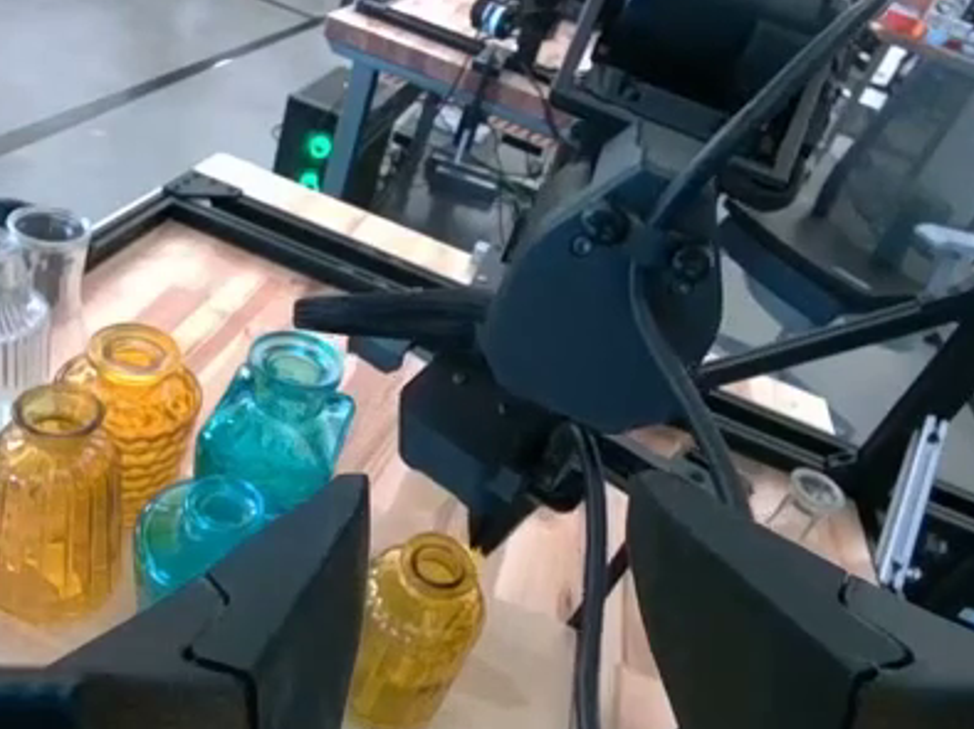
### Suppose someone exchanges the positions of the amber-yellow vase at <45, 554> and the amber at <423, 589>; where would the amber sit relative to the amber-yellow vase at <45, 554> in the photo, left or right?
left

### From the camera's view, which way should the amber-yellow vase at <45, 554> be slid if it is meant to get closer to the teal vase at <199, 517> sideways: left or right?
right

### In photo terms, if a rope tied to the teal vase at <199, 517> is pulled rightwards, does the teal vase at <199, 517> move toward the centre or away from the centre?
toward the centre

